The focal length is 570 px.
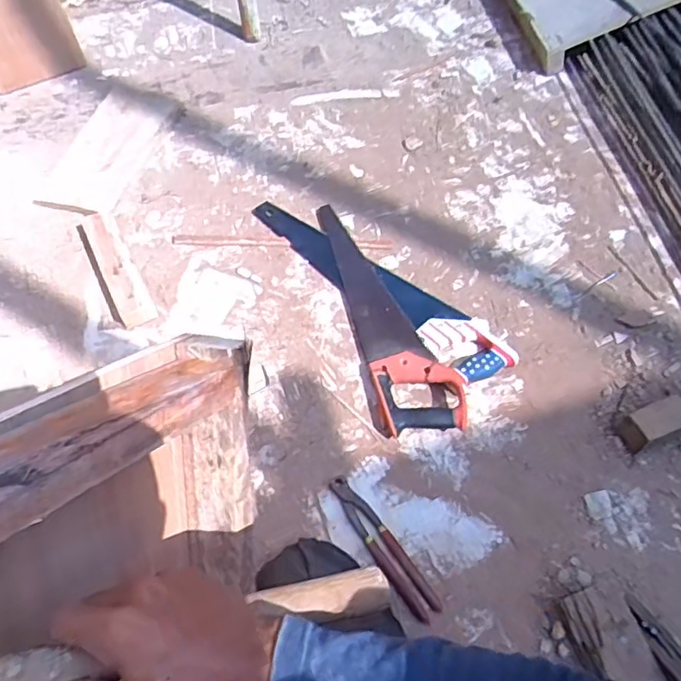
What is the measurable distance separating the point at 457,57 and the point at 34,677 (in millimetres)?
1421

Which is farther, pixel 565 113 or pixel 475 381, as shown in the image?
pixel 565 113

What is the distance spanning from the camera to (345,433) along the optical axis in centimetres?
89.1

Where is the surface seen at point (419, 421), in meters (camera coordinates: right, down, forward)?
(0.123, 0.127, 0.897)

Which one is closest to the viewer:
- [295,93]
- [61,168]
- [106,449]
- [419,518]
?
[106,449]

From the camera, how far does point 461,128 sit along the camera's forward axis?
123.1 centimetres

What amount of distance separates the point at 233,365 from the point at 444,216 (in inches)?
27.70

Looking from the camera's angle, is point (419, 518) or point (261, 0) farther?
point (261, 0)

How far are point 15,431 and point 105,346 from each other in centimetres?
61.0

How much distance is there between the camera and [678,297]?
1.026 meters

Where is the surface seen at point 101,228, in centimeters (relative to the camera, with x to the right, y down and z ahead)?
(-43.5, -20.4, 104.5)

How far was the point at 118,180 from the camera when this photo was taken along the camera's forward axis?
1131 mm

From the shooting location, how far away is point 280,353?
96.3cm

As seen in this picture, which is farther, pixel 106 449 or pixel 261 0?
pixel 261 0

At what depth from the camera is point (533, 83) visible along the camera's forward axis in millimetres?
1316

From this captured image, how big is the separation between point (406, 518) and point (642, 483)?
35.7cm

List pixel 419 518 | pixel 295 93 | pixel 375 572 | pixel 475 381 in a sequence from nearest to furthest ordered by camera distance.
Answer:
pixel 375 572 < pixel 419 518 < pixel 475 381 < pixel 295 93

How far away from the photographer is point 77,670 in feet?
1.098

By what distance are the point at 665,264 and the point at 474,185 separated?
381mm

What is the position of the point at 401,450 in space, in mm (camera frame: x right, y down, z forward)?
(93, 168, 877)

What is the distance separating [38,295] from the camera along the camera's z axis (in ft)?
3.342

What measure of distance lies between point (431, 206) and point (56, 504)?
0.919 meters

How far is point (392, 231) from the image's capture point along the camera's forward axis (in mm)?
1100
